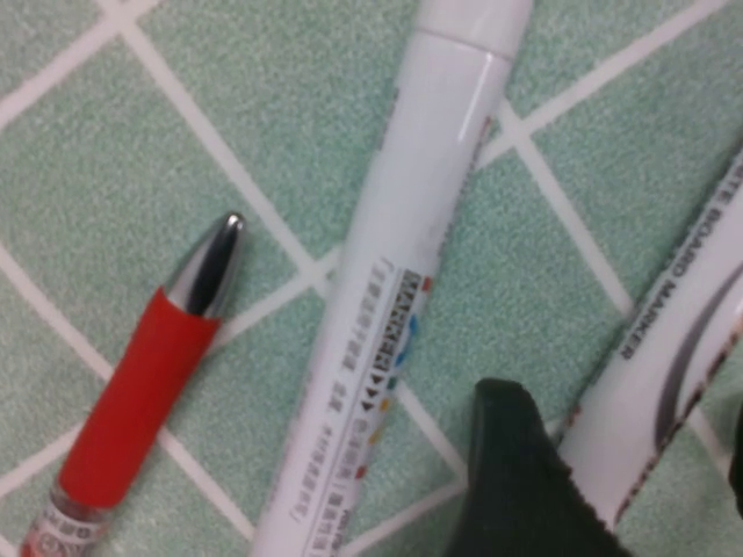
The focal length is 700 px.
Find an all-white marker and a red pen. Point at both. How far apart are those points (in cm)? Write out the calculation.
All-white marker: pixel (401, 280), depth ≈ 10.4 cm
Red pen: pixel (141, 396), depth ≈ 11.0 cm
Offset in the image plane ≈ 4.4 cm
Depth offset = 11.0 − 10.4 = 0.6 cm
Straight-line distance = √(offset in the image plane² + depth offset²) = √(4.4² + 0.6²) = 4.4 cm
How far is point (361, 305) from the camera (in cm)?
10.5
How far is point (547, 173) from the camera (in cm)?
10.6
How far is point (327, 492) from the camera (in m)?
0.11
